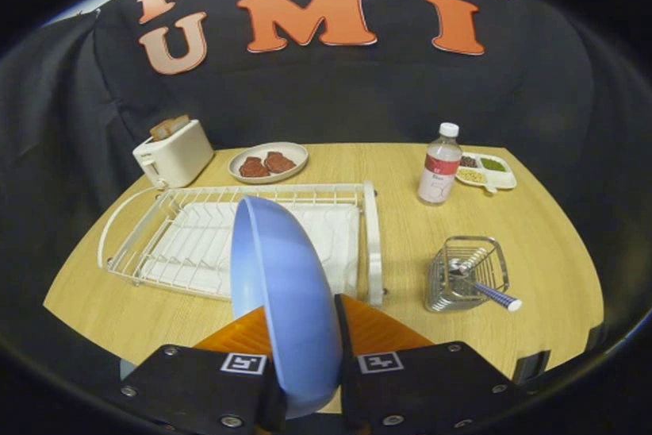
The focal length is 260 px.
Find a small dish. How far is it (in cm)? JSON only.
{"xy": [293, 150], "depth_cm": 63.0}
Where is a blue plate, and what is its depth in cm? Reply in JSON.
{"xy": [300, 344], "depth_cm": 7.7}
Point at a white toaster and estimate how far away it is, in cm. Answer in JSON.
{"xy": [173, 158], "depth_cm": 52.2}
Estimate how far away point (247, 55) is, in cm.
53.1
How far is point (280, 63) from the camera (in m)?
0.542
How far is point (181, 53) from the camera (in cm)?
52.4
